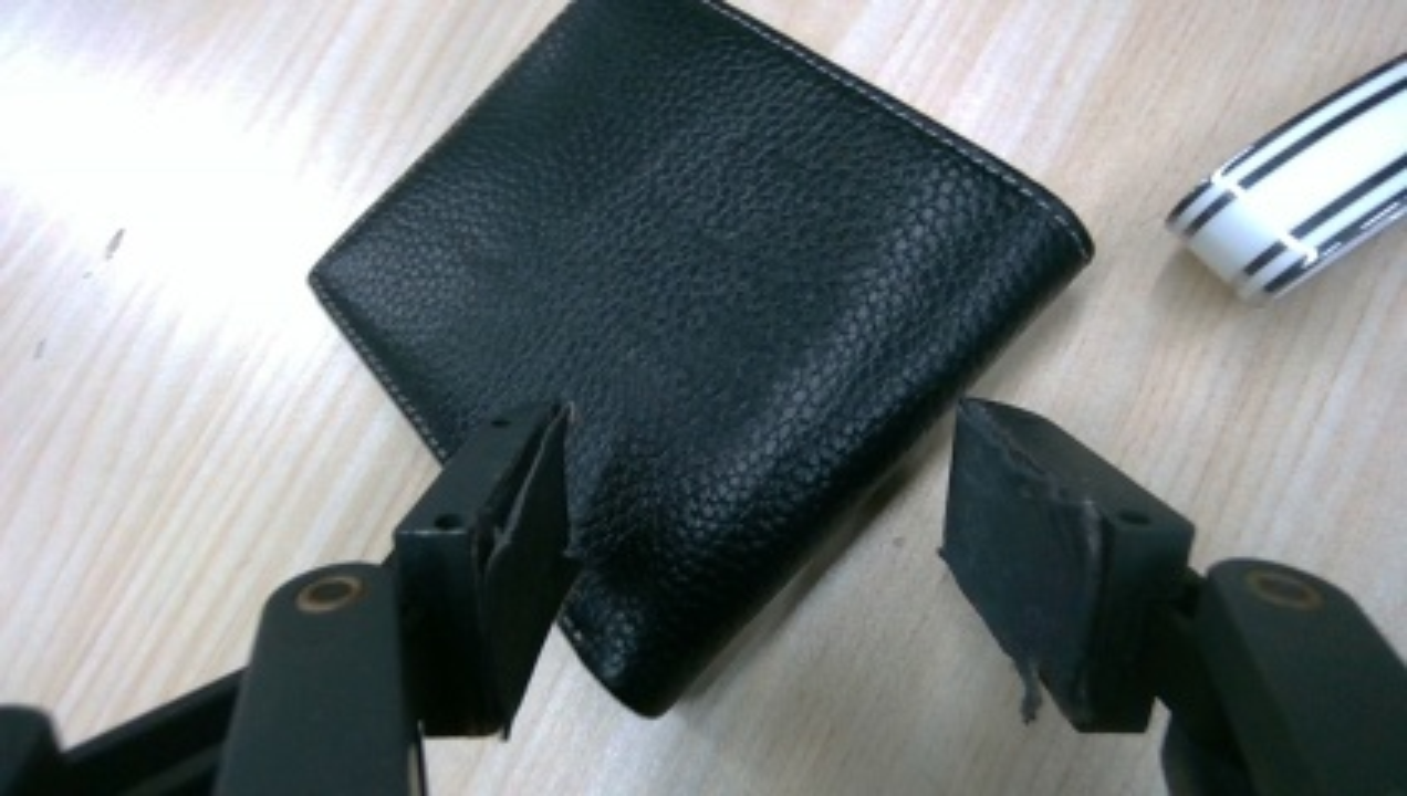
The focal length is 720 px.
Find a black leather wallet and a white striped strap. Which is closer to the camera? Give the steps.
Black leather wallet: at (715, 316), depth ≈ 11.9 cm
White striped strap: at (1312, 174), depth ≈ 9.0 cm
Compare the depths: 9.0 < 11.9
Answer: white striped strap
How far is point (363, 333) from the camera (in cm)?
14.3
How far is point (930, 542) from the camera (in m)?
0.11
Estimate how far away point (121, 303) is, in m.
0.19
